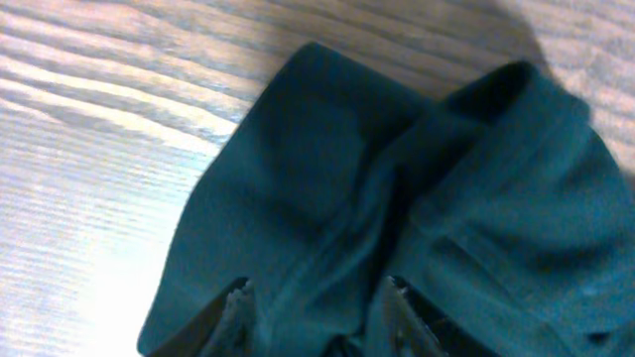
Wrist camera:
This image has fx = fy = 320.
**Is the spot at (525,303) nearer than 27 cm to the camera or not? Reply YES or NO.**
YES

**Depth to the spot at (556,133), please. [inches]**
5.5

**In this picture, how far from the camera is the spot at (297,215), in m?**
0.148

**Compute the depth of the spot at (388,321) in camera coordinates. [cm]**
8.6

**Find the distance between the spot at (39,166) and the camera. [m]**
0.150

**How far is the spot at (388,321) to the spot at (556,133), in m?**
0.116

